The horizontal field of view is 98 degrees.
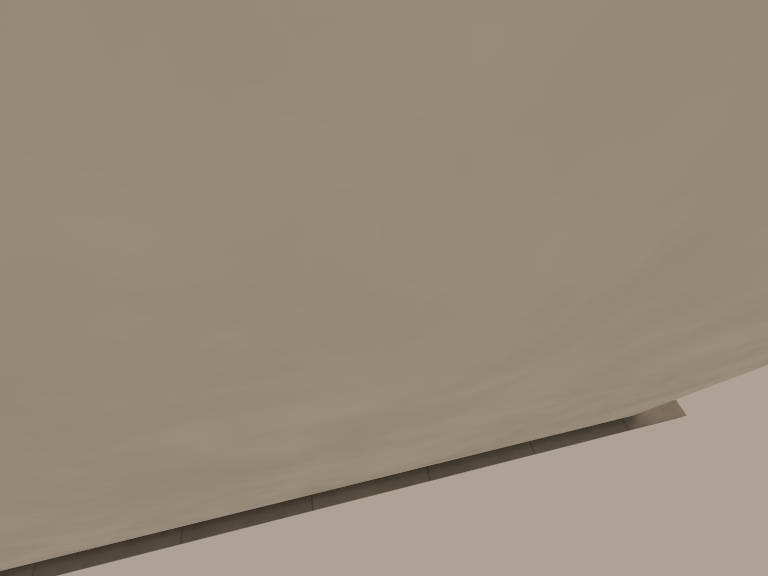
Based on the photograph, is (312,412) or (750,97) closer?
(750,97)

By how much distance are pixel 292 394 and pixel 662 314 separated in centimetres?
39.6

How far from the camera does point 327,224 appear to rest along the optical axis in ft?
0.48

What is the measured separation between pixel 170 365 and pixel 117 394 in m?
0.06

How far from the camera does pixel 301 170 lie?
0.401ft

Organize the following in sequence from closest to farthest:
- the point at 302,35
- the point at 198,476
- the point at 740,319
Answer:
1. the point at 302,35
2. the point at 740,319
3. the point at 198,476

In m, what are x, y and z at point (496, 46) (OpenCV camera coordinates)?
(0.034, -0.074, 0.102)

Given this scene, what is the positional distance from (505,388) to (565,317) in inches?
8.70

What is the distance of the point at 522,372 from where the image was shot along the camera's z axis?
0.43m

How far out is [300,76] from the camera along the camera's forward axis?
9.7 centimetres

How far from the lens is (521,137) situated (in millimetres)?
131

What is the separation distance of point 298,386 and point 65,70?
26.0 centimetres

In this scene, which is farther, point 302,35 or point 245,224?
point 245,224

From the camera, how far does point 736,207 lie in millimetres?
210

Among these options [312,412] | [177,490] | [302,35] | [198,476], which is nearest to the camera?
[302,35]

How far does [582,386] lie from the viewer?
24.05 inches

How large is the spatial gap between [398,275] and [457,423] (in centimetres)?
54.8

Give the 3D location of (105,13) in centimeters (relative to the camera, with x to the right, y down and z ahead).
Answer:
(-6.5, -6.4, 7.8)

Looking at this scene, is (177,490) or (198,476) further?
(177,490)

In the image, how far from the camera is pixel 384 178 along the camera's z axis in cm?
13.3

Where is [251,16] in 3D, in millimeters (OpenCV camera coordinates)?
(-33, -68, 84)

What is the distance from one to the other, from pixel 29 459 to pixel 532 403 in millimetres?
704

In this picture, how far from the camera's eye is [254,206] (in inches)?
5.15
